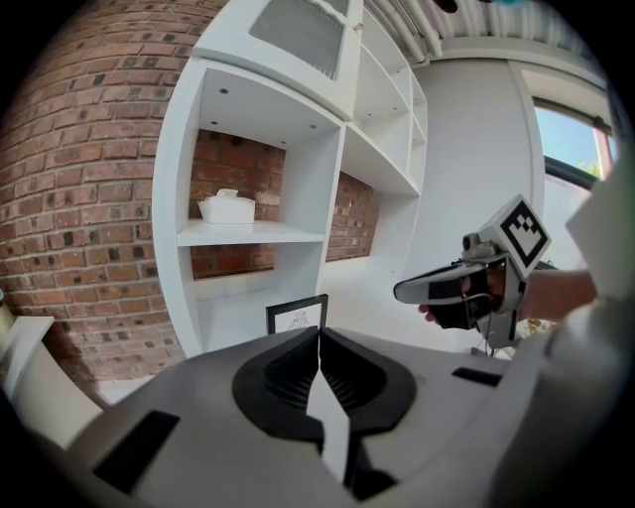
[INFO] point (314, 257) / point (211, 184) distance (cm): 38
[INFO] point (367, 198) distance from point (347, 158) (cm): 55
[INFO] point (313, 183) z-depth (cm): 32
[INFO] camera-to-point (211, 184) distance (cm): 38
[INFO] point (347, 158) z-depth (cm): 45
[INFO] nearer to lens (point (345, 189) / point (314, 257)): point (314, 257)
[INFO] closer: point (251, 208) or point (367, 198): point (251, 208)
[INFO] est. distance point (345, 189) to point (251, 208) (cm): 61
